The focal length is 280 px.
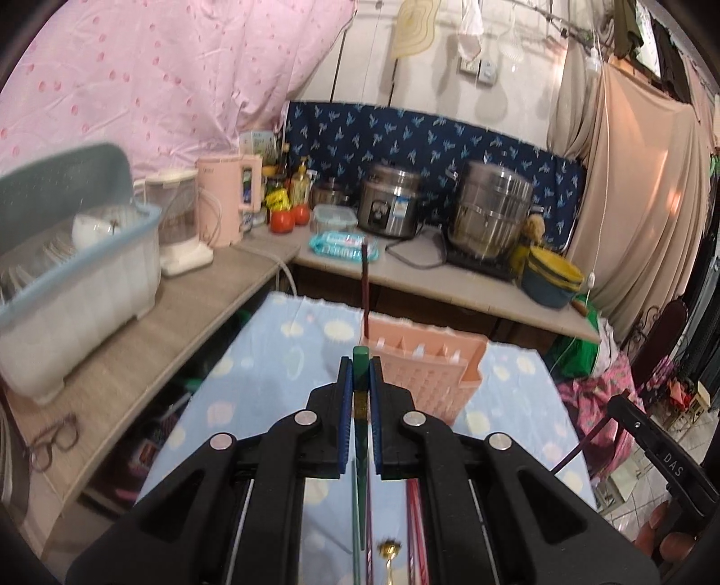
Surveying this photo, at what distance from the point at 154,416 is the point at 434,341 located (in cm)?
44.0

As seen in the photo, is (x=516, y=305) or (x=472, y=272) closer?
(x=516, y=305)

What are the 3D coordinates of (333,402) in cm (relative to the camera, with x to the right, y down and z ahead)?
(-0.8, 3.5, 8.3)

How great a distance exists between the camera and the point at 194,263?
0.556m

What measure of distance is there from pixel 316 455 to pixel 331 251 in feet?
2.475

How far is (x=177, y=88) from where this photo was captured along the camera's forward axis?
1.520 ft

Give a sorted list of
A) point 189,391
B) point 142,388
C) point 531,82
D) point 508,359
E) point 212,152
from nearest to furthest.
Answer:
point 142,388, point 189,391, point 508,359, point 212,152, point 531,82

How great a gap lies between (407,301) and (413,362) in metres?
0.569

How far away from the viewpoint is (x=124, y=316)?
337mm

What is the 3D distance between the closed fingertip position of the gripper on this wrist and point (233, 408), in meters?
0.312

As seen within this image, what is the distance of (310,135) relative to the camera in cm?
115.2

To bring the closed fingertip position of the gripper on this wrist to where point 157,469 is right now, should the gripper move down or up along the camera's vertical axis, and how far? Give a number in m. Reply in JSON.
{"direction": "down", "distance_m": 0.194}

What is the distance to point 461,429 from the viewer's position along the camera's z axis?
1.283 feet

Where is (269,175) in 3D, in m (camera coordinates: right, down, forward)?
(-0.380, -0.489, 1.044)

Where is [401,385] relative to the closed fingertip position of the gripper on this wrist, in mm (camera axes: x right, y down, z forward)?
(53, 86, 209)

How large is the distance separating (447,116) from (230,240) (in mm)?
1086

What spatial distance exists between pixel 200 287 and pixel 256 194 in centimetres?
29.8

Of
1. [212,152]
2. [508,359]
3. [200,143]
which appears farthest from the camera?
[212,152]

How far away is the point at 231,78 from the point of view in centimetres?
66.2

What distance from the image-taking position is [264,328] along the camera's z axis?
1.654 ft

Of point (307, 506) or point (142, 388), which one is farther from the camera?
point (142, 388)

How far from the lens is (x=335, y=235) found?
0.840 metres

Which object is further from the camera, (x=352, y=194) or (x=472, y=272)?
(x=352, y=194)

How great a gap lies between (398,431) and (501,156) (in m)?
1.278

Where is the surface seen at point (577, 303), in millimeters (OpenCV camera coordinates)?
(846, 43, 837)

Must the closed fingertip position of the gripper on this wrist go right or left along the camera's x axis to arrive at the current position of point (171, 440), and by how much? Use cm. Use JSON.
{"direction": "left", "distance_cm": 25.8}

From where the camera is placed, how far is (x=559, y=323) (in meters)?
0.725
